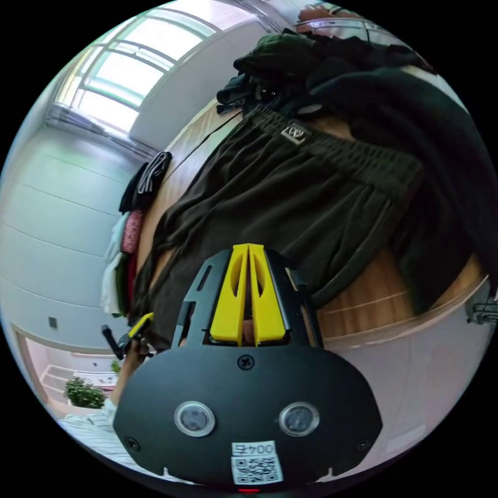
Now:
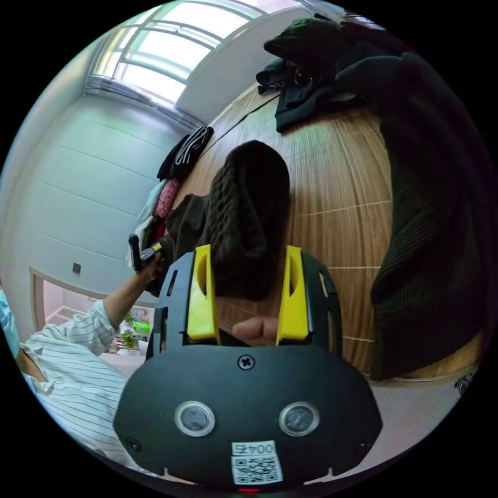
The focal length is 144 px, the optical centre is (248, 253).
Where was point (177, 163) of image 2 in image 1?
[140, 192]
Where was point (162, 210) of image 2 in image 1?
[129, 245]
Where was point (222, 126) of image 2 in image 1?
[182, 150]
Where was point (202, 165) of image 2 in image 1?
[167, 190]
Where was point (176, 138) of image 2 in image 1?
[131, 169]
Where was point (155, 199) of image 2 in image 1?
[121, 234]
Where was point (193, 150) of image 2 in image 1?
[154, 177]
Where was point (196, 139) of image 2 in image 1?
[156, 165]
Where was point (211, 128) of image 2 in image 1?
[169, 153]
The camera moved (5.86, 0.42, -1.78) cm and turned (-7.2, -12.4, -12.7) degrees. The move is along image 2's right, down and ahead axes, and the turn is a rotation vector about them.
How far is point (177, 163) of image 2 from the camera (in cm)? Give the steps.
Match in image 1: (140, 192)
Lens distortion: too large to triangulate
Estimated depth ≈ 72.0 cm
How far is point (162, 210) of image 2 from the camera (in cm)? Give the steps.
Match in image 1: (129, 245)
Lens distortion: too large to triangulate
Estimated depth ≈ 87.0 cm
